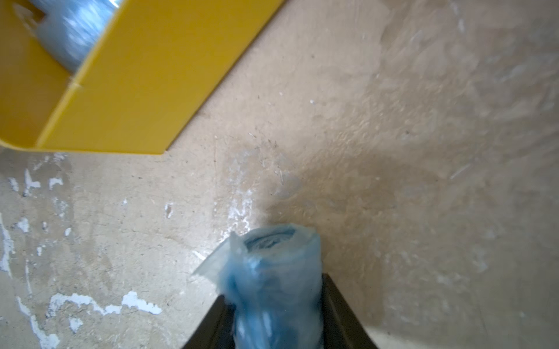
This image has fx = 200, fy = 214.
Which has more distance from the camera: the spot at pixel (221,244) or the spot at pixel (465,127)?
The spot at pixel (221,244)
How far does the camera sit from the spot at pixel (385,286) in inches? Roughly is fine.
About 4 inches
Let me know the depth of the spot at pixel (256,104). (Unit: inches) Roughly is fine.
About 5 inches
Along the viewing direction, how far away is the spot at pixel (248,145) in inches? Roughly is fine.
About 5 inches
Give the depth of the spot at pixel (448,39) relative to the camera. (Unit: inches) Roughly is fine.
About 4 inches
How far into the scene is the spot at pixel (293,140), counting from the camera in inches? Roughly is fine.
About 4 inches
